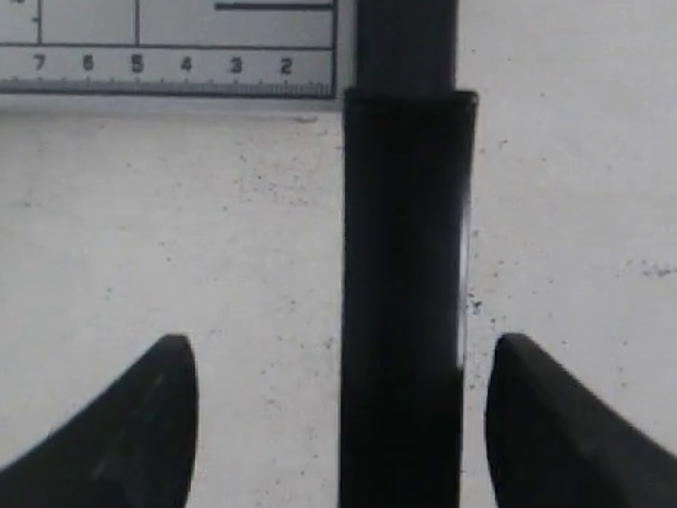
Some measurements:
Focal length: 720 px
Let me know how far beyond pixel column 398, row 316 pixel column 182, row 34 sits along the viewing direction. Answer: 3.5 centimeters.
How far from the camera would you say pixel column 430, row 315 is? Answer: 10.6 centimeters.
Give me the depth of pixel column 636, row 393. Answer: 17.8 centimeters.
